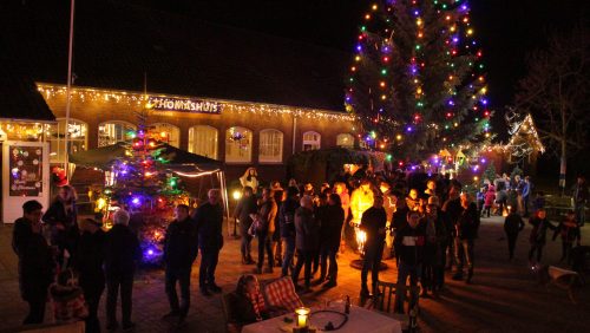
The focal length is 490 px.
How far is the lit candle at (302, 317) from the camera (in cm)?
490.2
